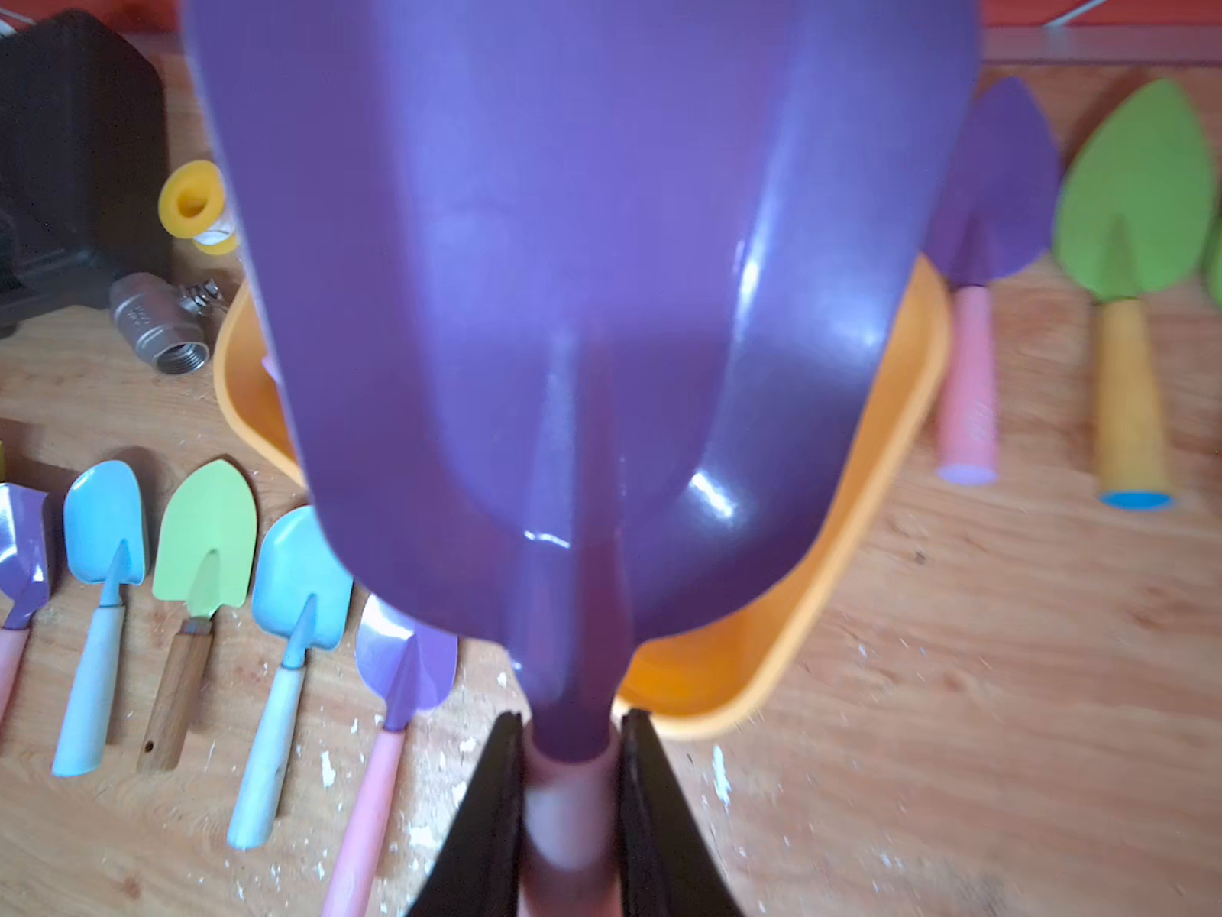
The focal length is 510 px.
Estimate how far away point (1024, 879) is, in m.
0.264
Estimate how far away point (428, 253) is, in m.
0.076
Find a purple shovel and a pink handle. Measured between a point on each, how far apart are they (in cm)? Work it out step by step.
Purple shovel: at (988, 237), depth ≈ 29.3 cm
Pink handle: at (968, 399), depth ≈ 26.4 cm
Offset in the image plane ≈ 9.5 cm
Depth offset = 29.3 - 26.4 = 2.9 cm
Distance = sqrt(offset in the image plane^2 + depth offset^2) = sqrt(9.5^2 + 2.9^2) = 9.9 cm
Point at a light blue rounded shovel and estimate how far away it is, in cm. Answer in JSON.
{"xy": [102, 504], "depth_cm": 38.4}
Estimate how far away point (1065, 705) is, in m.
0.269
